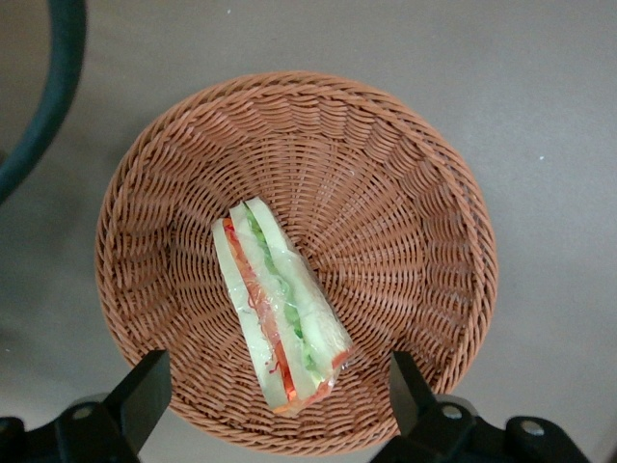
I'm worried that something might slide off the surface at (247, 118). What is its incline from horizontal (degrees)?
Approx. 61°

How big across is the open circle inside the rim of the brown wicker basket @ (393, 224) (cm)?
Approx. 27 centimetres

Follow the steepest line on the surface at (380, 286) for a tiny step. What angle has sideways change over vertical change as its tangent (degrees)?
Approx. 83°

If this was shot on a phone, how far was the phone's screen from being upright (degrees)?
Approx. 77°

